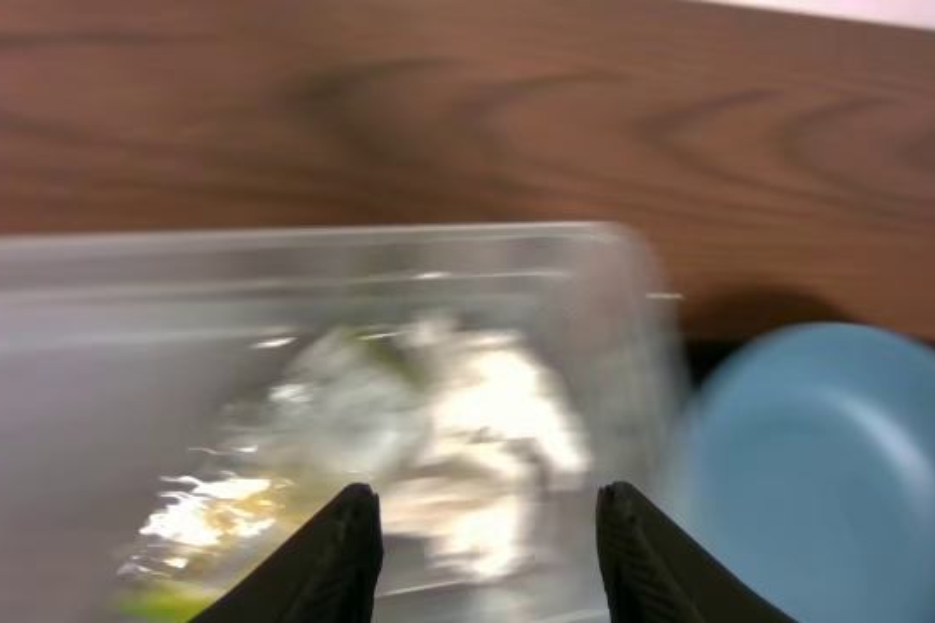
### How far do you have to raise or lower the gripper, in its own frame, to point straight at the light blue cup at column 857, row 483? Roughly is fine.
down 14 centimetres

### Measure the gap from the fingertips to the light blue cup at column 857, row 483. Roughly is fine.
29 centimetres

